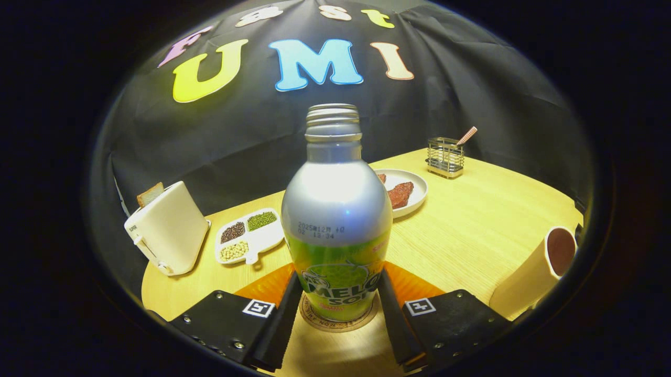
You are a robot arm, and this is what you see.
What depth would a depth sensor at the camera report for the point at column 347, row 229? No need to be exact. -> 7 cm
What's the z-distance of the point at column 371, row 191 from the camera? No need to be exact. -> 8 cm
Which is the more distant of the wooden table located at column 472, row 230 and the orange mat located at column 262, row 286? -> the wooden table
